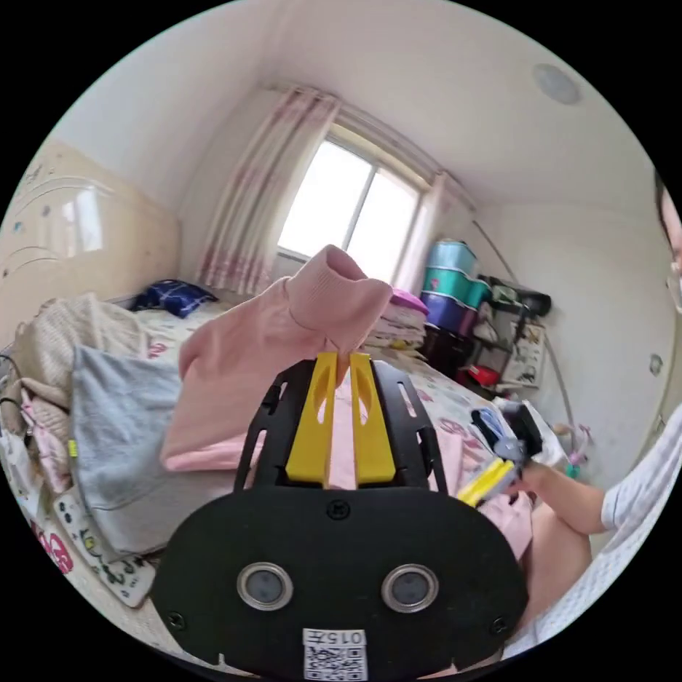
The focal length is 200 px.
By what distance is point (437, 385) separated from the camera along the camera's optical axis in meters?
1.359

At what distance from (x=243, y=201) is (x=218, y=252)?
1.794 ft

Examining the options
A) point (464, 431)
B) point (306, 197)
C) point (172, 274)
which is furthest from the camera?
point (306, 197)

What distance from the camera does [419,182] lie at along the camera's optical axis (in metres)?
2.361

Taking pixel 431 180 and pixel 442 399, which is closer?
pixel 442 399

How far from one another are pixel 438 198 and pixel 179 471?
11.243 ft

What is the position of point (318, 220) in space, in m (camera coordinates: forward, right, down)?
(2.214, -0.270, -1.438)

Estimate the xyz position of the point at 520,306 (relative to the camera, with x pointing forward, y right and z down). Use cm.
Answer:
(179.6, 206.4, -41.8)

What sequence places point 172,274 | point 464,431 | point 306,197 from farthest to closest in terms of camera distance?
point 306,197
point 172,274
point 464,431

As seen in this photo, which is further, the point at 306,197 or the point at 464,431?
the point at 306,197

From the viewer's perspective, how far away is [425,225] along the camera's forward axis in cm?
243.4

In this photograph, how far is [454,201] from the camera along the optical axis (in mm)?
2433

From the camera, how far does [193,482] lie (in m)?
0.194

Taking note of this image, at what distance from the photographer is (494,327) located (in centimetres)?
229.2

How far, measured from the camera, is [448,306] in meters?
2.205

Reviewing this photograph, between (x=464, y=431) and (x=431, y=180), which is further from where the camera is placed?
(x=431, y=180)

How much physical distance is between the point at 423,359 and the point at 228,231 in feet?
7.789

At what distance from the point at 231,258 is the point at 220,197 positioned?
671 millimetres

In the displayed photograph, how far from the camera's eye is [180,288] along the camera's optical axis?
127.0 centimetres

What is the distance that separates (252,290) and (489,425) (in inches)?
82.53

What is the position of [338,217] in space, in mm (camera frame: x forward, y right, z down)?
(2298, -29, -1541)

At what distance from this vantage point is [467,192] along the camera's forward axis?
97.45 inches

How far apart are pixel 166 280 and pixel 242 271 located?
71.7 centimetres
